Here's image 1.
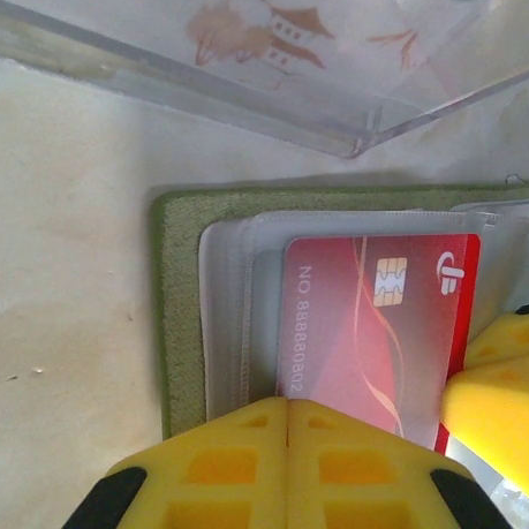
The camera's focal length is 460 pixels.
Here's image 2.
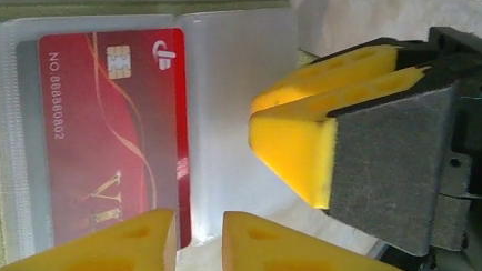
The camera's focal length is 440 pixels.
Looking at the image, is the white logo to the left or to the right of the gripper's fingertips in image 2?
left
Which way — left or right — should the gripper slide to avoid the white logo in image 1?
left
